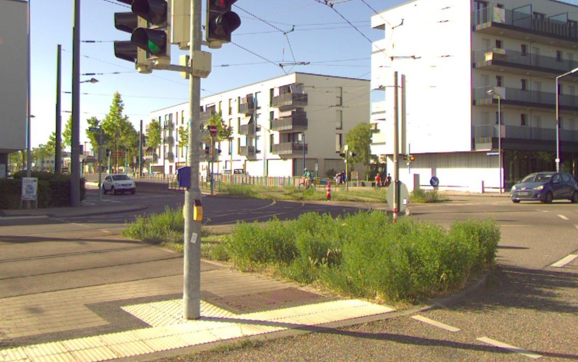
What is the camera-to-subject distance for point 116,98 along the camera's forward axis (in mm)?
52369

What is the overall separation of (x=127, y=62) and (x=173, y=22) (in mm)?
611

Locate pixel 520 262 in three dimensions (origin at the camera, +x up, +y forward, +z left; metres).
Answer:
(-1.11, 8.24, -3.23)

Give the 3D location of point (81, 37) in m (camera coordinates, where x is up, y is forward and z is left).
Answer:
(6.26, 22.65, 9.43)

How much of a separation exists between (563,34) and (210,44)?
5154 cm

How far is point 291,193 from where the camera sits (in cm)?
2973

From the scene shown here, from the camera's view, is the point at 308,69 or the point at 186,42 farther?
the point at 308,69

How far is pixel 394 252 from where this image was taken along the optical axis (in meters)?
6.21

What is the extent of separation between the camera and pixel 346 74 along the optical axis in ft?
231

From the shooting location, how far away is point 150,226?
37.0ft

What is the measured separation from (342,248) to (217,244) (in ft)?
8.48

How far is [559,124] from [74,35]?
45120mm

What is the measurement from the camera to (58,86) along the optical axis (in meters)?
36.5

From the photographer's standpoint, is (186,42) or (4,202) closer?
(186,42)

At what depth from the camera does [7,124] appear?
22.2 metres

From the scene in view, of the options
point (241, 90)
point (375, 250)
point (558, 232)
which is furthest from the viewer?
point (241, 90)

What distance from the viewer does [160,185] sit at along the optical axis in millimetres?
39527

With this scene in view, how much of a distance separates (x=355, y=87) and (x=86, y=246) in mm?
64438

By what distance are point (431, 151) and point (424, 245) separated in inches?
1787

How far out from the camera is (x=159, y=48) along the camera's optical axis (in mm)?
4338

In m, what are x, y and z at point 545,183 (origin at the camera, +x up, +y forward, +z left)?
(-0.09, 27.64, -12.03)

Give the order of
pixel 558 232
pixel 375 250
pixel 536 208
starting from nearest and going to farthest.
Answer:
pixel 375 250, pixel 558 232, pixel 536 208

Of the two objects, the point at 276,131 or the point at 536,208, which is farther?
the point at 276,131
